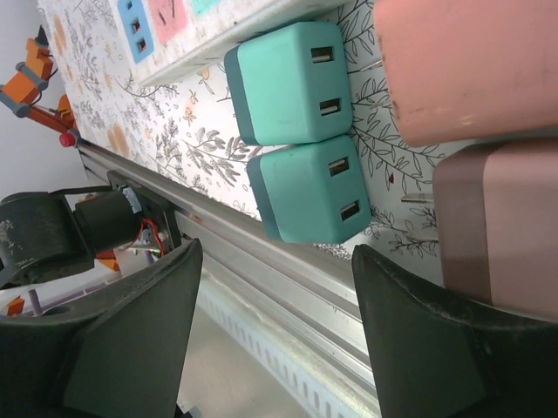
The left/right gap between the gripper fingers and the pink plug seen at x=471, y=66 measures 1.6 inches to the right.
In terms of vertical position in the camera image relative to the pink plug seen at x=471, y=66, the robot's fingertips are further down.
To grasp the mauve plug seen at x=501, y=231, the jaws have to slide right.
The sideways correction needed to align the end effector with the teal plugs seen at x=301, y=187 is 0.4 inches to the right.
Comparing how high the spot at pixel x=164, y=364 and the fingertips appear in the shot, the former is lower.
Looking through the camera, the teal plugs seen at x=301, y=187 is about 5.2 inches away.
